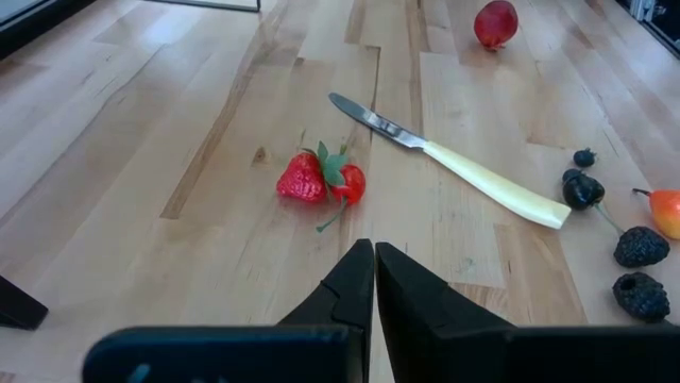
The side of the gripper that the knife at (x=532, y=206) is on is the right.
The separation between the fingertips and the red strawberry at (x=301, y=184) measures twelve centimetres.
For the fingertips to be even with the small red fruit at (x=496, y=22), the arm must advance thirty-three centimetres.
